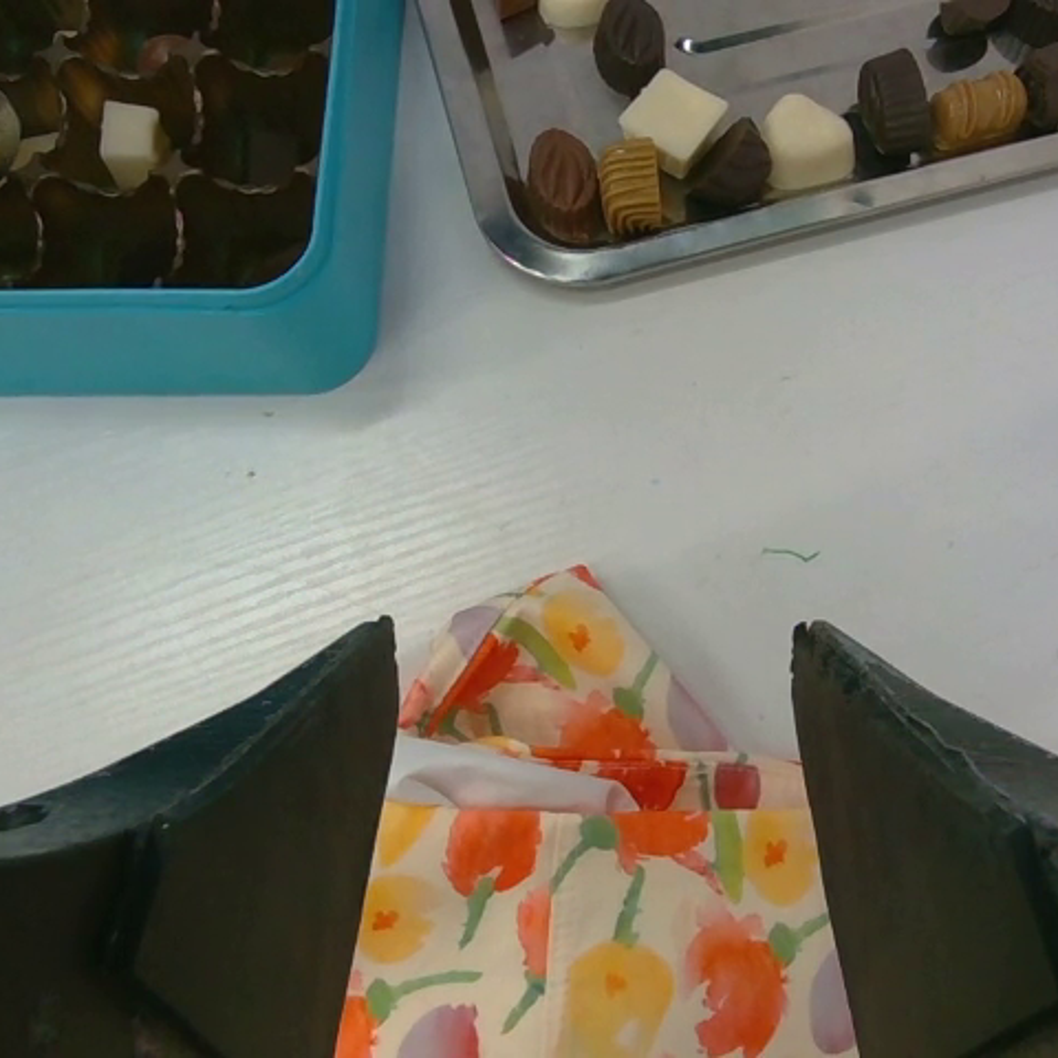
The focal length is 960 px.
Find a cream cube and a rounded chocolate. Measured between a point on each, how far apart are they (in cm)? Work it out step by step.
Cream cube: at (673, 115), depth ≈ 31.5 cm
Rounded chocolate: at (629, 78), depth ≈ 33.2 cm
Offset across the image ≈ 2.5 cm
Depth offset = 33.2 - 31.5 = 1.7 cm
Total distance = √(offset across the image² + depth offset²) = √(2.5² + 1.7²) = 3.0 cm
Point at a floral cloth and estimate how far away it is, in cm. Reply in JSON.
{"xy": [616, 935], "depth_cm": 24.2}
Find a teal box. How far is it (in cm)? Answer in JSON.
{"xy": [285, 336], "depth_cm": 27.3}
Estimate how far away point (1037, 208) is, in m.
0.33
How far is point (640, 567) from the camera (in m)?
0.29
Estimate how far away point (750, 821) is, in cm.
23.8
